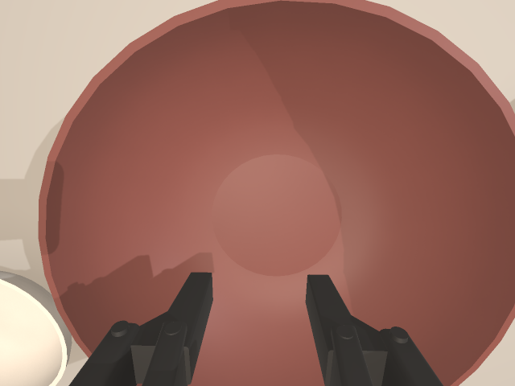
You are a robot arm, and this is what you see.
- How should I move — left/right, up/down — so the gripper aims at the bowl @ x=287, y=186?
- Right: 16 mm, up: 26 mm
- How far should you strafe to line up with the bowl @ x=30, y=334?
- Left: 167 mm
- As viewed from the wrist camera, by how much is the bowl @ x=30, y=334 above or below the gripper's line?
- Down: 87 mm
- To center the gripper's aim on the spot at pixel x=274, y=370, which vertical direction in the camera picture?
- Down
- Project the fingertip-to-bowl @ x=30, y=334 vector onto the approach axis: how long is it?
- 64 mm
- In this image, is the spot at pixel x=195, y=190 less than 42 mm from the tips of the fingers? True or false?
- False
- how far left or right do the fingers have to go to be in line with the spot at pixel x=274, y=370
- Right: 9 mm
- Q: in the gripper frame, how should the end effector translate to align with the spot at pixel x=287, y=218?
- Right: 17 mm, up: 6 mm
